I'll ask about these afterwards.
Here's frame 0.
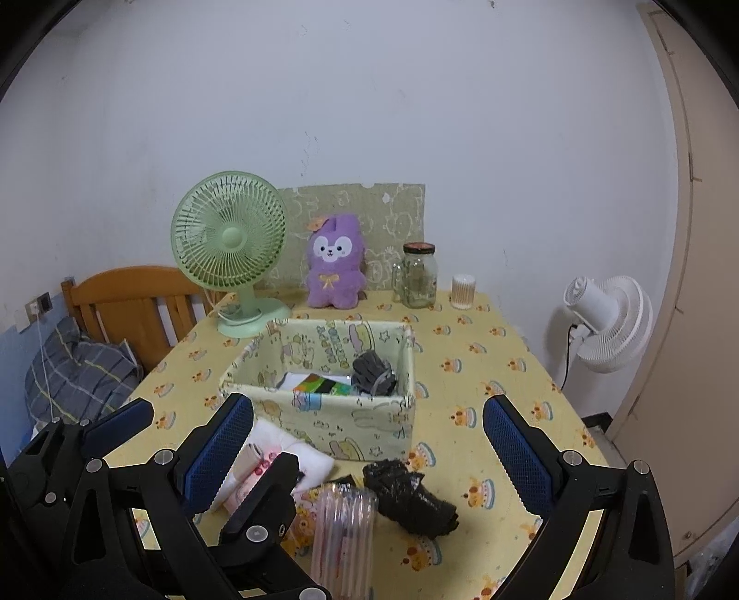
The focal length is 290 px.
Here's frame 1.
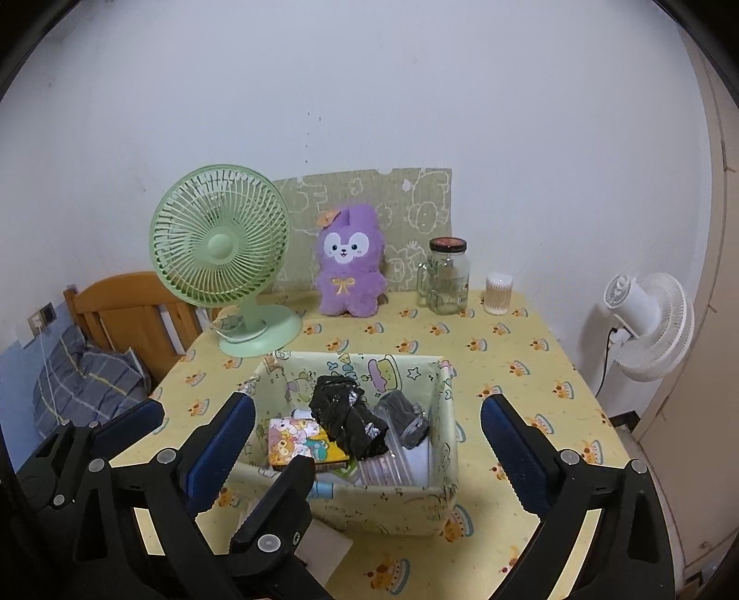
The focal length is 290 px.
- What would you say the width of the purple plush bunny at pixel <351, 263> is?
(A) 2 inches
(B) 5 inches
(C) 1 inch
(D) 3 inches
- B
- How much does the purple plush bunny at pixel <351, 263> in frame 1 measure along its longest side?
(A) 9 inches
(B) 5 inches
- A
